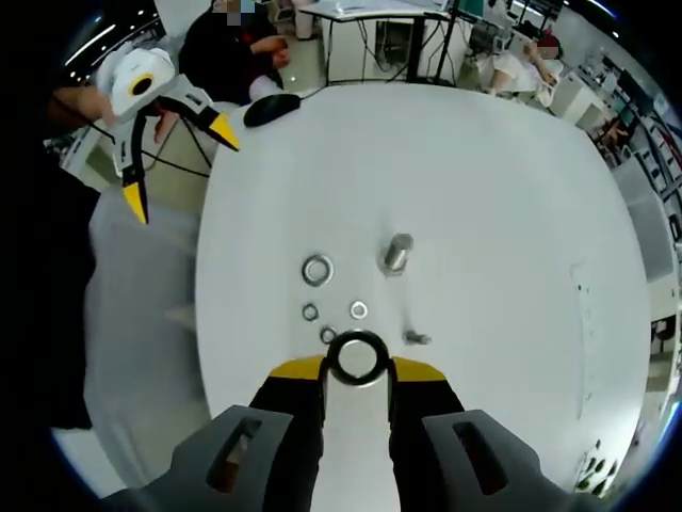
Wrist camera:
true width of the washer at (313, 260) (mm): 36
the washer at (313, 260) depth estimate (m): 0.253
